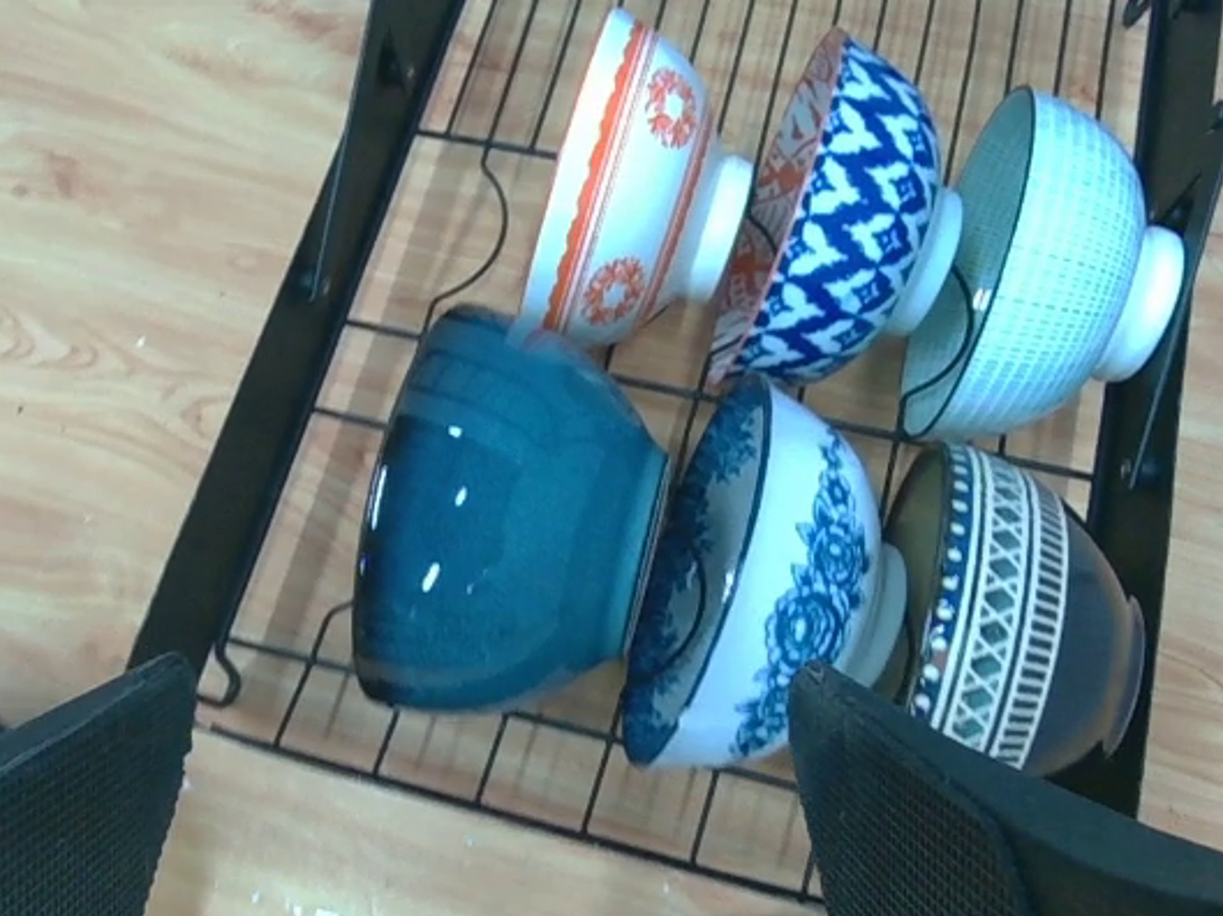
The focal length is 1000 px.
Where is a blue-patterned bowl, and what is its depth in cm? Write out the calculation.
Position in the image: (771, 579)
Endpoints: (726, 762), (823, 424)
Size in the image = sqrt((823 - 726)^2 + (762 - 424)^2) = 352 px
Actual size: about 9.2 cm
Distance = focal length * actual size / size in the image = 1000 * 9.2 / 352 = 26.1 cm
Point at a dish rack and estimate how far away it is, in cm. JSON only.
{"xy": [417, 241], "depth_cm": 41.6}
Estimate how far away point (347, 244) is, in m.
0.36
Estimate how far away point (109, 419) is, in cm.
40.4
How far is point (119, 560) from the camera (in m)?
0.39
